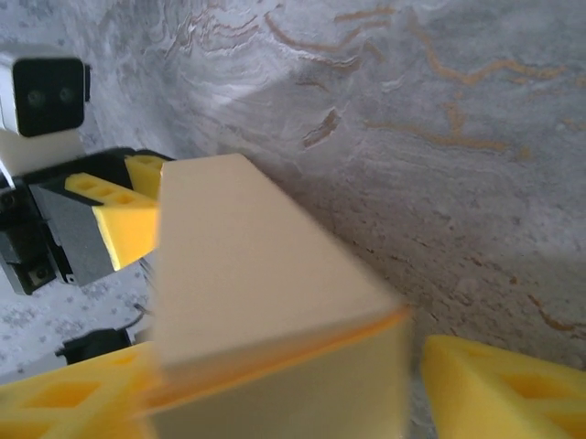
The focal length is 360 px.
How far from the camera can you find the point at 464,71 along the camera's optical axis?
0.08 meters

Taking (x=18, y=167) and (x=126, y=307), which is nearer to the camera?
(x=18, y=167)

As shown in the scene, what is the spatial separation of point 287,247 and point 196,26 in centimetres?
15.9

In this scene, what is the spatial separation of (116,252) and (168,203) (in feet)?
0.26

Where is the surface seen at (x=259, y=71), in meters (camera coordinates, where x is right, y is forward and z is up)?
(-0.015, 0.149, 0.062)

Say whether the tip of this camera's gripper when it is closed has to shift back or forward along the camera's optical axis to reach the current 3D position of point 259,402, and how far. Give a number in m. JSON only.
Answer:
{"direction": "back", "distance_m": 0.036}

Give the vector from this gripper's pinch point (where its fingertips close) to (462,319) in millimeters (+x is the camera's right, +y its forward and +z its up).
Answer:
(47, 9, 7)

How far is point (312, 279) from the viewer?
0.226 feet

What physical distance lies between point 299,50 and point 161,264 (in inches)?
3.49

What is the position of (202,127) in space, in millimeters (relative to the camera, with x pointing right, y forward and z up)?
(-57, 223, 58)

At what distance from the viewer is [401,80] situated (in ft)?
0.31

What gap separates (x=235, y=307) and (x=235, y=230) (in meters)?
0.03

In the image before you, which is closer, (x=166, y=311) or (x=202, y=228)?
(x=166, y=311)

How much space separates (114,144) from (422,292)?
557mm

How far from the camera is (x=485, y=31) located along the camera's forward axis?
0.243ft

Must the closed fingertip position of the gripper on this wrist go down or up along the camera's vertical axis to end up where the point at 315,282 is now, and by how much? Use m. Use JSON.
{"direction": "up", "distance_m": 0.024}

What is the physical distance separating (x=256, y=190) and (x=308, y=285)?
0.06 meters

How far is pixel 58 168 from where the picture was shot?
0.21 metres

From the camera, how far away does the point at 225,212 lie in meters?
0.10

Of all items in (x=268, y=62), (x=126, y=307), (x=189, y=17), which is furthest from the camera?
(x=126, y=307)

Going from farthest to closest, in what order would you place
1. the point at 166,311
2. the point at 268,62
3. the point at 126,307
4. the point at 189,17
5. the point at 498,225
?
the point at 126,307 → the point at 189,17 → the point at 268,62 → the point at 498,225 → the point at 166,311

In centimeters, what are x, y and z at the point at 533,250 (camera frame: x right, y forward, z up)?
(5.4, 8.0, -0.7)

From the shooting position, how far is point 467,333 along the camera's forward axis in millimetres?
102

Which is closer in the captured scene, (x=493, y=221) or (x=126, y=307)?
(x=493, y=221)

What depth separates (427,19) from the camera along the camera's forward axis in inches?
3.29

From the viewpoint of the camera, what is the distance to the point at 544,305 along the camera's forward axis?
0.267 feet

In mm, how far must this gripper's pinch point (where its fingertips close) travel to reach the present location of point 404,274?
45
